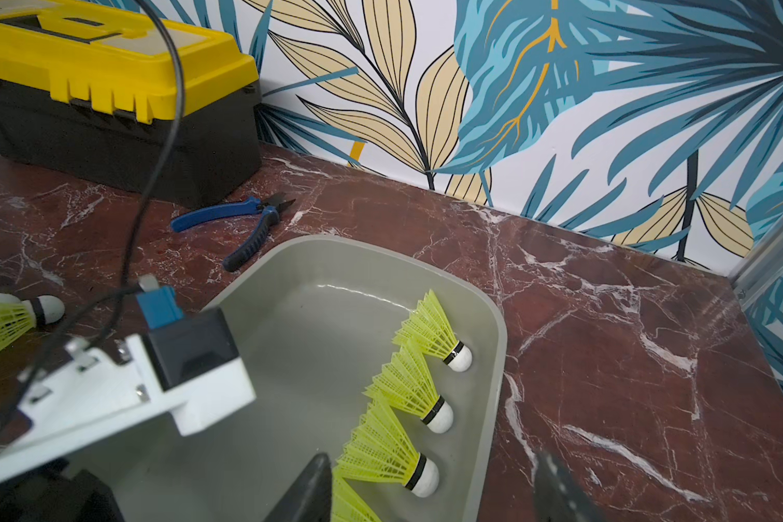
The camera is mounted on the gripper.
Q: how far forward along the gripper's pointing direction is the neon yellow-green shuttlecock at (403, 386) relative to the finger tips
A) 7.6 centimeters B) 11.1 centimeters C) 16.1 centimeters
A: C) 16.1 centimeters
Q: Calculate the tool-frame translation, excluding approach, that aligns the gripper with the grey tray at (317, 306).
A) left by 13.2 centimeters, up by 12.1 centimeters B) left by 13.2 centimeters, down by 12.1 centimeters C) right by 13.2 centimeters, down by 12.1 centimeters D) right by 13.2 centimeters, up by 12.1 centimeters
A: B) left by 13.2 centimeters, down by 12.1 centimeters
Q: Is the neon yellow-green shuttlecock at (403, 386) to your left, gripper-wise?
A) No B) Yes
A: B) Yes
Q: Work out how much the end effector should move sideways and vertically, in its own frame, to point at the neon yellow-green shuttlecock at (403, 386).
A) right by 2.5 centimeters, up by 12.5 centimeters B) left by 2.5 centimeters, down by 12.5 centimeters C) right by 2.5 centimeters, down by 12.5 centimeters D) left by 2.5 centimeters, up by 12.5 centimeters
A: B) left by 2.5 centimeters, down by 12.5 centimeters
